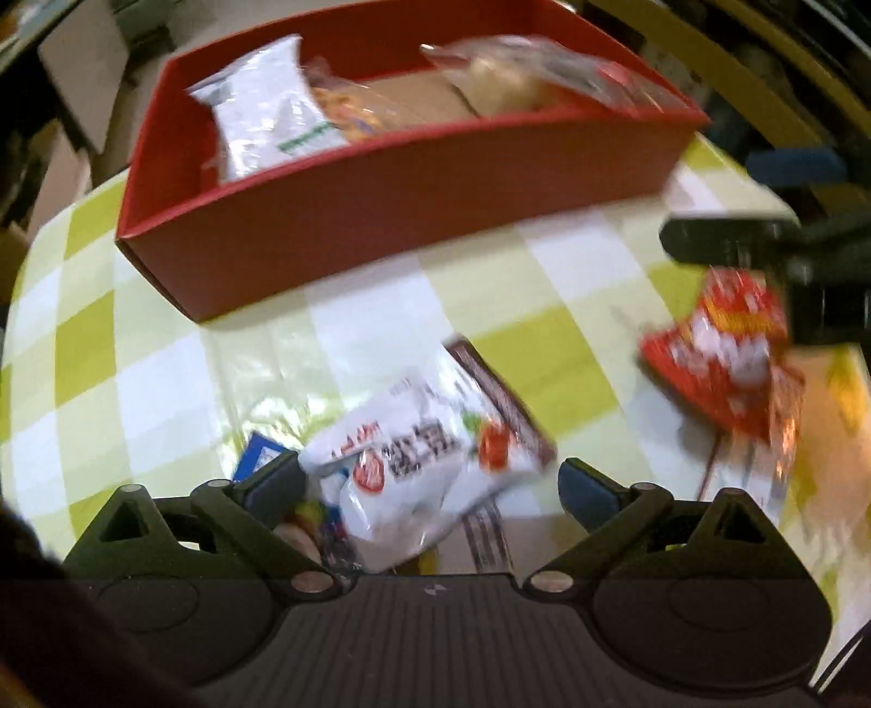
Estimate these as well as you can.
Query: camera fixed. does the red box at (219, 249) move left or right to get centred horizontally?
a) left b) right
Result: b)
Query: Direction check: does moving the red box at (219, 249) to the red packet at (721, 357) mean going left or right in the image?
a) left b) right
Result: b)
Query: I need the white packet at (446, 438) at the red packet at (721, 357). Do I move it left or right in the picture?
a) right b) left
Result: a)
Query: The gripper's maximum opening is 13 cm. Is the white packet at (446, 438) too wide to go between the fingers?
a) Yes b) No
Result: b)
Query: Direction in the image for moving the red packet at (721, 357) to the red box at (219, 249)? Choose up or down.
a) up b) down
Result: a)
